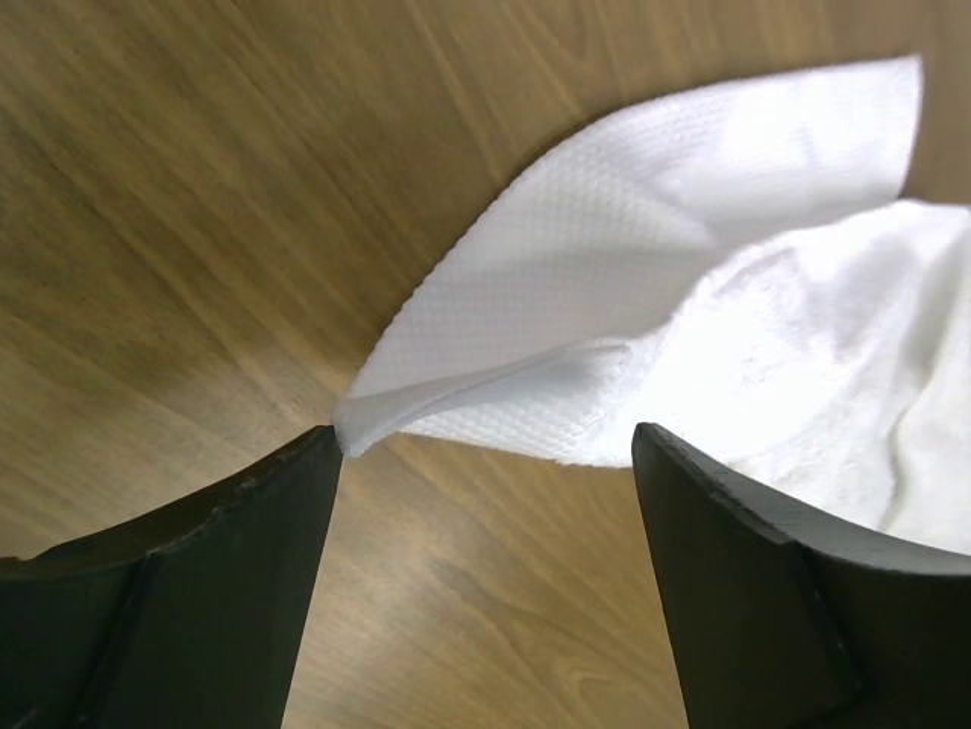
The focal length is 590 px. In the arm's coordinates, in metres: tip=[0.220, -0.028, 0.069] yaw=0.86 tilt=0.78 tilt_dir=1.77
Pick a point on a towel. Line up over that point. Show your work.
Towel: at (709, 269)
Spot straight below the gripper: (454, 411)
Error right in the picture ≈ 0.099 m
Error up in the picture ≈ 0.030 m
Picture right, in the arm's axes = (cos(yaw), sin(yaw)) = (cos(0.86), sin(0.86)) = (0.652, 0.758)
Picture up, in the arm's axes = (-sin(yaw), cos(yaw)) = (-0.758, 0.652)
Move = error right × picture right + error up × picture up = 0.099 × (0.652, 0.758) + 0.030 × (-0.758, 0.652) = (0.042, 0.095) m
Goal = tip + move = (0.220, -0.028) + (0.042, 0.095) = (0.262, 0.067) m
Length of the move = √(0.042² + 0.095²) = 0.104 m
Lined up before moving (within 0.02 m)? 0.104 ≥ 0.02, so no
